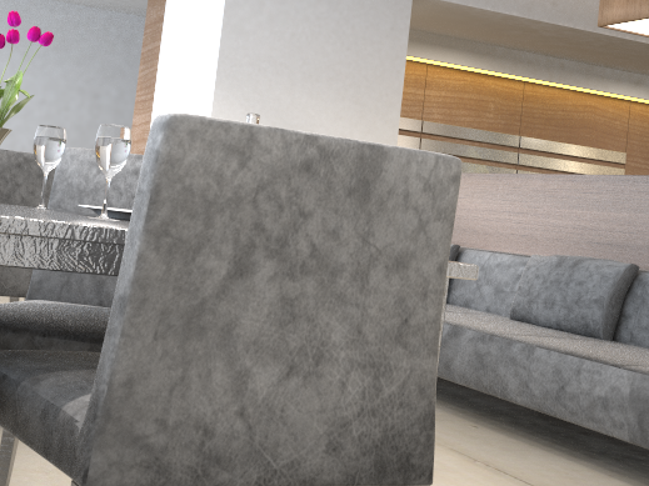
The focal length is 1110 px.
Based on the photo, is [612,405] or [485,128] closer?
[612,405]

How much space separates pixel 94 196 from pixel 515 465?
71.9 inches

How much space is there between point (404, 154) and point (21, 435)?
535 mm

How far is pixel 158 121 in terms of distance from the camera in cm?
110

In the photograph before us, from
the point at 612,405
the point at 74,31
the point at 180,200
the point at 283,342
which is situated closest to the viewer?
the point at 180,200

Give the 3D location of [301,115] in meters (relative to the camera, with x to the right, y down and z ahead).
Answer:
(-0.14, -0.78, 6.70)

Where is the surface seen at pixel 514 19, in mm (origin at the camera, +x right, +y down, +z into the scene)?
(1291, -1517, 7426)

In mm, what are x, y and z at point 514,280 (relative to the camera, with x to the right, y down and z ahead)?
(851, 163, 5035)

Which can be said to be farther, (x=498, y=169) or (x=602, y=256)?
(x=498, y=169)

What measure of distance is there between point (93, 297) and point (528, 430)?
238 cm

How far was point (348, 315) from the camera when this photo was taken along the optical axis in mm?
1229

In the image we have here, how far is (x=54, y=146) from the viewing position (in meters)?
1.80

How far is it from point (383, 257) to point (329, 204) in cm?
10

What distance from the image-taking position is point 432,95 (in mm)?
8547

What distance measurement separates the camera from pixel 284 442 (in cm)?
121

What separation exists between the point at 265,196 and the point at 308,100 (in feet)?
18.4

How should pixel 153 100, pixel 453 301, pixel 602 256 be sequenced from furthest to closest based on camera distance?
1. pixel 153 100
2. pixel 453 301
3. pixel 602 256

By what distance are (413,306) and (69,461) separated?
41cm

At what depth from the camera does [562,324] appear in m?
4.46

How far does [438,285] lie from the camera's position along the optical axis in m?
1.28

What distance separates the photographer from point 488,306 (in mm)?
5161

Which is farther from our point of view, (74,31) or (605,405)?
(74,31)

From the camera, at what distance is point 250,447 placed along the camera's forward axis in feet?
3.90
